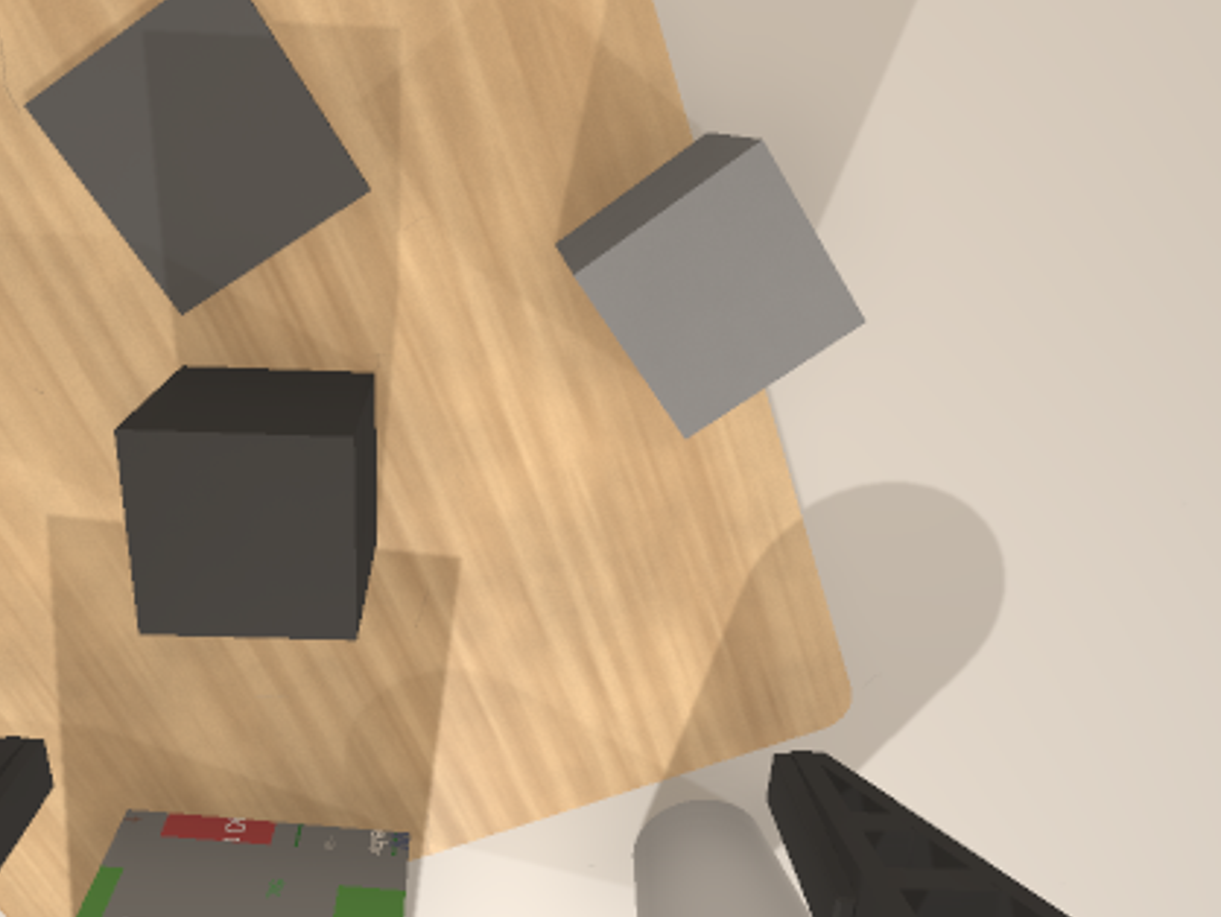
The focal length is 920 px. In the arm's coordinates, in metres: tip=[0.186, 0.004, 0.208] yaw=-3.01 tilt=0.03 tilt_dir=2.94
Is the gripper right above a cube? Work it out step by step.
Cube: pixel (252, 503)
Where the gripper would land: (440, 405)
Error right in the picture ≈ -0.044 m
Error up in the picture ≈ -0.007 m
Picture right, in the arm's axes = (cos(yaw), sin(yaw)) = (cos(-3.01), sin(-3.01)) = (-0.991, -0.131)
Picture up, in the arm's axes = (-sin(yaw), cos(yaw)) = (0.131, -0.991)
Move = error right × picture right + error up × picture up = -0.044 × (-0.991, -0.131) + (-0.007) × (0.131, -0.991) = (0.043, 0.013) m
Goal = tip + move = (0.186, 0.004) + (0.043, 0.013) = (0.229, 0.017) m
Distance to move = √(0.043² + 0.013²) = 0.045 m
Lined up (within 0.02 m)? 0.045 ≥ 0.02, so no
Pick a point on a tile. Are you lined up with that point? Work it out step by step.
Tile: pixel (200, 138)
Where the gripper would land: (440, 405)
Error right in the picture ≈ -0.063 m
Error up in the picture ≈ 0.074 m
Picture right, in the arm's axes = (cos(yaw), sin(yaw)) = (cos(-3.01), sin(-3.01)) = (-0.991, -0.131)
Picture up, in the arm's axes = (-sin(yaw), cos(yaw)) = (0.131, -0.991)
Move = error right × picture right + error up × picture up = -0.063 × (-0.991, -0.131) + 0.074 × (0.131, -0.991) = (0.072, -0.065) m
Goal = tip + move = (0.186, 0.004) + (0.072, -0.065) = (0.258, -0.061) m
Distance to move = √(0.072² + (-0.065)²) = 0.097 m
Lined up (within 0.02 m)? 0.097 ≥ 0.02, so no
